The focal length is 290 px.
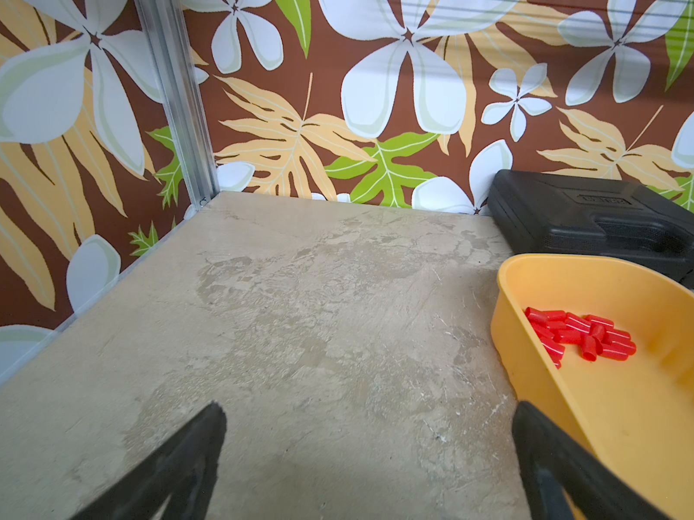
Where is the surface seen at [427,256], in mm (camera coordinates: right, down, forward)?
(102, -4, 360)

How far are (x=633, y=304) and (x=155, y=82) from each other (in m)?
0.610

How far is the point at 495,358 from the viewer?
24.3 centimetres

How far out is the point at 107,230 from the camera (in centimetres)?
36.8

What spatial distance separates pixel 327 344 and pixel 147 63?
41.7cm

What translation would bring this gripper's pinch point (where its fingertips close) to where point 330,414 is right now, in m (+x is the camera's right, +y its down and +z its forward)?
(-0.019, 0.054, 0.116)

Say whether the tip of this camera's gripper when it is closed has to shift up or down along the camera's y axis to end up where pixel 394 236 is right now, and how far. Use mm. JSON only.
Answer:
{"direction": "up", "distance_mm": 80}

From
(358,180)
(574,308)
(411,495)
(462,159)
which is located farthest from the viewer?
(358,180)

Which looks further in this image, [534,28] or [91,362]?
[534,28]

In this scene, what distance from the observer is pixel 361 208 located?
0.463m

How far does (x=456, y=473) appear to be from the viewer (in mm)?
178

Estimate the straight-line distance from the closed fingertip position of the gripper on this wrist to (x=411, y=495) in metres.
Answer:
0.116

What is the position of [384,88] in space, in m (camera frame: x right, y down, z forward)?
(0.055, -0.233, 0.415)

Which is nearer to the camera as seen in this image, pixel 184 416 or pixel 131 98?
pixel 184 416

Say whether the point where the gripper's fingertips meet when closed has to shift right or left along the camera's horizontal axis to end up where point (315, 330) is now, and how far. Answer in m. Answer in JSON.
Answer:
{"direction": "left", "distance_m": 0.036}

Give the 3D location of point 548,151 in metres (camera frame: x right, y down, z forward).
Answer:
(0.316, -0.159, 0.427)

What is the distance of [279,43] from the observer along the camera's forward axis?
1.324 feet

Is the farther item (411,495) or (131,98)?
(131,98)

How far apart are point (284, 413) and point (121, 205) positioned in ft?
1.084

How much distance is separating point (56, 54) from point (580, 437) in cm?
49.7

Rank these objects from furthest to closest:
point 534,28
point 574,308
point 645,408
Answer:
point 534,28 > point 574,308 > point 645,408

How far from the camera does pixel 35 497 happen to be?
0.590ft

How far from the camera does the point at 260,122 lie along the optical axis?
467 mm

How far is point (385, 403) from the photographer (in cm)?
21.6

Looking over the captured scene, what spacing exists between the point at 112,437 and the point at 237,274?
161 millimetres

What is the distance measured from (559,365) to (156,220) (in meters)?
0.516

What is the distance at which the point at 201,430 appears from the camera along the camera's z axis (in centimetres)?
8.8
